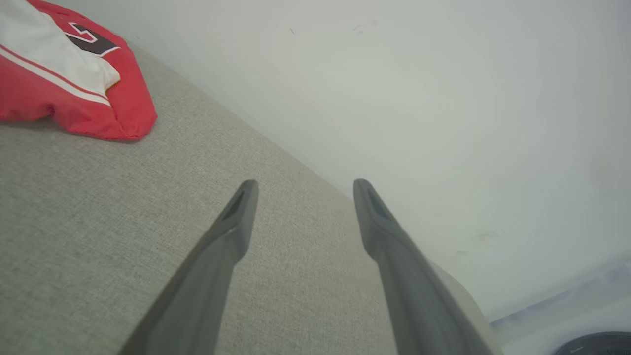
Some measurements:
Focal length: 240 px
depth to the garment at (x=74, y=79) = 0.216 metres
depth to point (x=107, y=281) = 0.157 metres
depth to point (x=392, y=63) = 0.535 metres
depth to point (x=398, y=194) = 0.710 metres
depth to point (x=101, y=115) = 0.220 metres
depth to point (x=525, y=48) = 0.502 metres
